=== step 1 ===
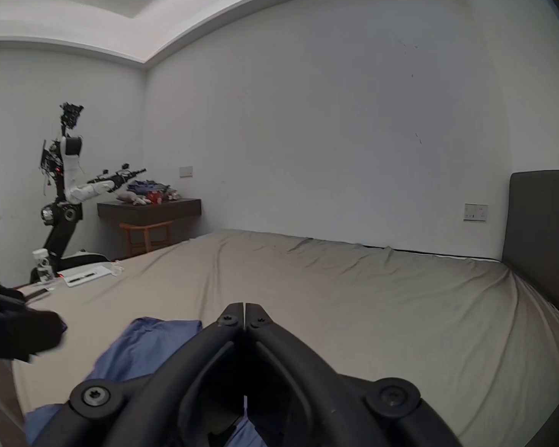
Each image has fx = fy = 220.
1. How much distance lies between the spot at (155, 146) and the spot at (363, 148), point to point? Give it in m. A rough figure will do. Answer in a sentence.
As the crow flies, the spot at (155, 146) to the spot at (363, 148) is 2.0 m.
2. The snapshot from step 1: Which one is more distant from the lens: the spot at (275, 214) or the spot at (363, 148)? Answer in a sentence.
Between the spot at (275, 214) and the spot at (363, 148), the more distant from the lens is the spot at (275, 214).
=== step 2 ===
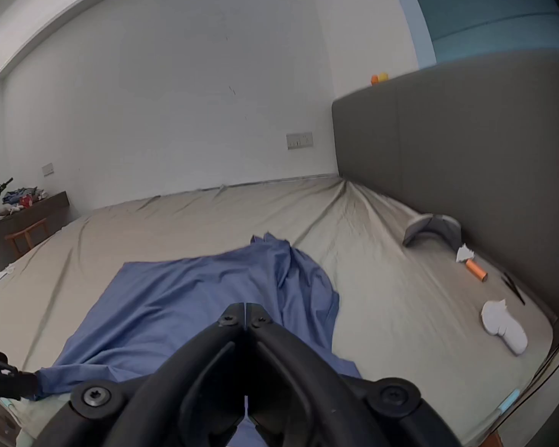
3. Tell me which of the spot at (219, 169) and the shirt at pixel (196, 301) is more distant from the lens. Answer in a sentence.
Measured from the camera, the farther of the spot at (219, 169) and the shirt at pixel (196, 301) is the spot at (219, 169).
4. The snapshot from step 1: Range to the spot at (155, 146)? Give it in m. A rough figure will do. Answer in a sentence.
From the lens, the spot at (155, 146) is about 1.9 m away.
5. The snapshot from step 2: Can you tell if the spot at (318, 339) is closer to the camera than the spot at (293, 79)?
Yes.
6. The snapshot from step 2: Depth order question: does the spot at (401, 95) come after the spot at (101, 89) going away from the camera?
No.
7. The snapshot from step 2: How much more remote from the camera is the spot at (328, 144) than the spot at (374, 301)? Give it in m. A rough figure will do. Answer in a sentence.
Seen from the camera, the spot at (328, 144) lies further off than the spot at (374, 301) by about 1.0 m.
